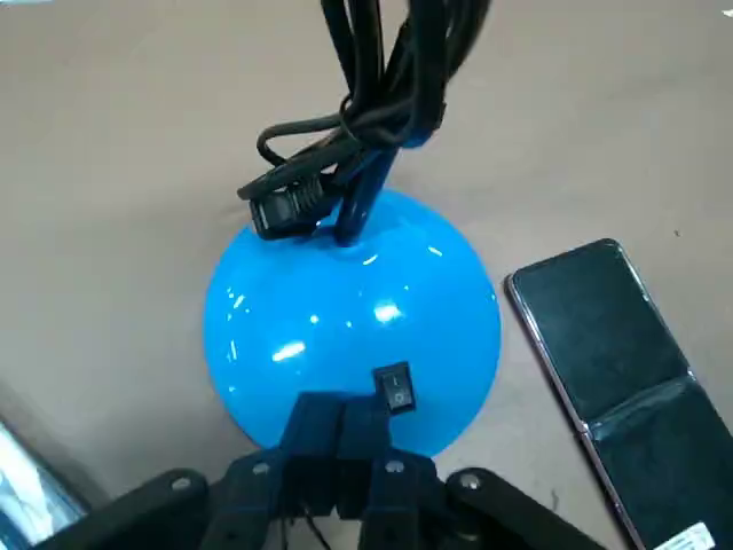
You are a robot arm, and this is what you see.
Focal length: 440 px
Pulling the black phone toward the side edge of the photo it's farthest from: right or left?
left
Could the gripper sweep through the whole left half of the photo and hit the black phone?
no
